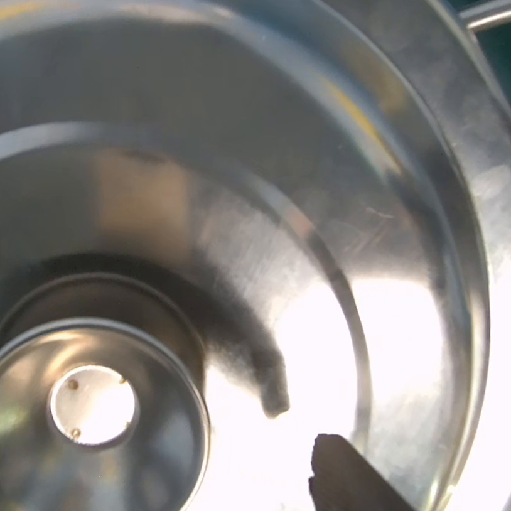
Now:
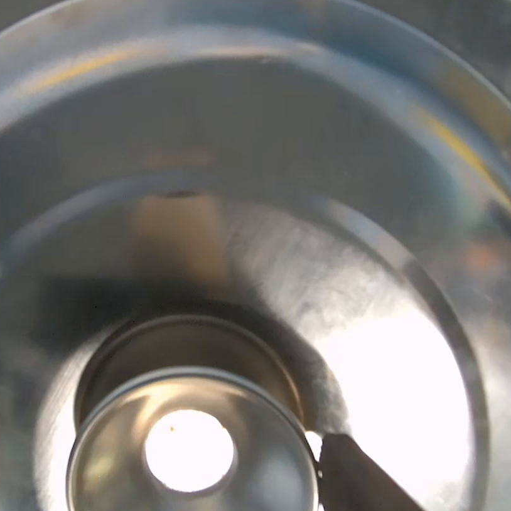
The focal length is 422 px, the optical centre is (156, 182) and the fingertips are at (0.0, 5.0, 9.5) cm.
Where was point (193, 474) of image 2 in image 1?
[96, 428]
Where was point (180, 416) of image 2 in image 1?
[85, 371]
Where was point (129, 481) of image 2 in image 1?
[33, 435]
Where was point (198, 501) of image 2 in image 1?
[101, 453]
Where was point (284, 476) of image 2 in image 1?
[181, 427]
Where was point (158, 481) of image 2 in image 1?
[63, 435]
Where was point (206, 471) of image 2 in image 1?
[109, 425]
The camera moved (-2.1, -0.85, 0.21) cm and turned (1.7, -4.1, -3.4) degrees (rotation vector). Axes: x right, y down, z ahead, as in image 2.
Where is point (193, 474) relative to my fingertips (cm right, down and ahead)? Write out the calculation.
In image 1: (96, 428)
Lens distortion: small
With the camera's turn undone = (96, 428) rotated by (-1.7, 4.1, 3.4) degrees = (111, 440)
Disparity in x = 111 − 193 = -82 px
Pixels from centre = 111 − 156 = -45 px
Depth = (focal length × move right − pixels from centre × move ahead) / disparity = (422 × (-2.1) − (-45) × 0.21) / (-82) = (-886.2 − (-9.45)) / (-82) = -876.75 / (-82) = 10.7 cm
Right of the camera ≈ 0.9 cm
Down from the camera ≈ 6.9 cm
From the fingertips = (right, down, depth) − fingertips = (0.9, 6.9, 10.7) − (0.0, 5.0, 9.5) = (0.9, 1.9, 1.2) cm
Would closing now pinch that exact spot? no
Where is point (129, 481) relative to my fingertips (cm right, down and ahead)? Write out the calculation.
In image 1: (33, 435)
Lens distortion: small
With the camera's turn undone = (33, 435) rotated by (-1.7, 4.1, 3.4) degrees = (48, 440)
Disparity in x = 48 − 129 = -81 px
Pixels from centre = 48 − 156 = -108 px
Depth = (focal length × move right − pixels from centre × move ahead) / disparity = (422 × (-2.1) − (-108) × 0.21) / (-81) = (-886.2 − (-22.68)) / (-81) = -863.52 / (-81) = 10.7 cm
Right of the camera ≈ -0.7 cm
Down from the camera ≈ 7.1 cm
From the fingertips = (right, down, depth) − fingertips = (-0.7, 7.1, 10.7) − (0.0, 5.0, 9.5) = (-0.7, 2.1, 1.2) cm
Would closing now pinch that exact spot? no
